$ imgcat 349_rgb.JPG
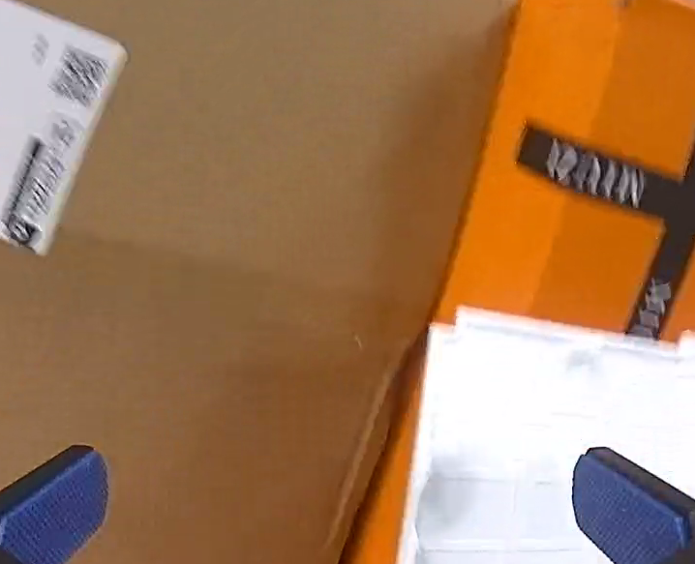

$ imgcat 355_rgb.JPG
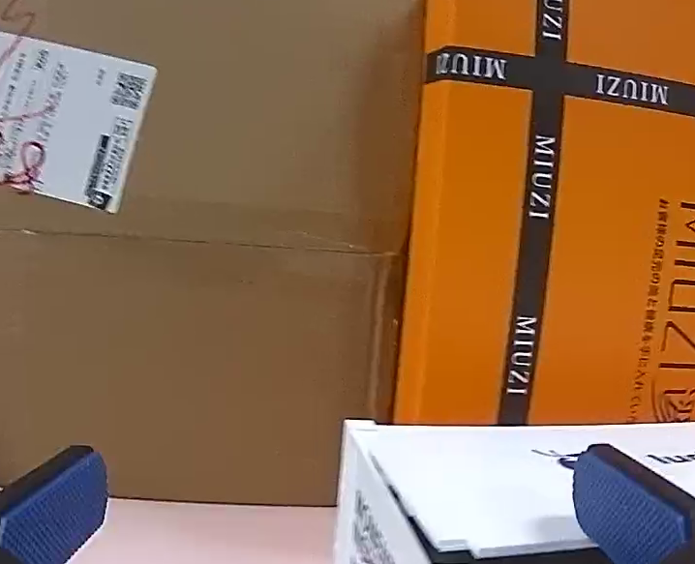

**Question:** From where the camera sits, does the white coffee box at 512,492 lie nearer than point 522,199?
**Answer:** Yes

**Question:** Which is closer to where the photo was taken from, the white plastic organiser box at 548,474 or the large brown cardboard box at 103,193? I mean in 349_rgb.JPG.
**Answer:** The white plastic organiser box

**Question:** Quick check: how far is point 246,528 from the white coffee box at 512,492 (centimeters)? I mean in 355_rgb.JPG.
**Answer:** 22.2 cm

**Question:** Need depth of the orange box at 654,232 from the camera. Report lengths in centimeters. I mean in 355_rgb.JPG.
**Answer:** 30.7 cm

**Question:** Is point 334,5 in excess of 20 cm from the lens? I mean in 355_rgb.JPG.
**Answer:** Yes

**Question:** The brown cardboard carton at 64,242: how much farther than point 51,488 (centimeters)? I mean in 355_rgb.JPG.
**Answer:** 23.3 cm

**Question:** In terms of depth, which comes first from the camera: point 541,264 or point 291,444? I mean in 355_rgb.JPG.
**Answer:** Point 541,264

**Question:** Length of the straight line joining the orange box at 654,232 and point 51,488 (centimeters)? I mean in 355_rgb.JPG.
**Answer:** 27.8 cm

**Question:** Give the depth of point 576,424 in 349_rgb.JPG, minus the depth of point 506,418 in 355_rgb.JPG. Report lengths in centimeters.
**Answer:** -12.6 cm

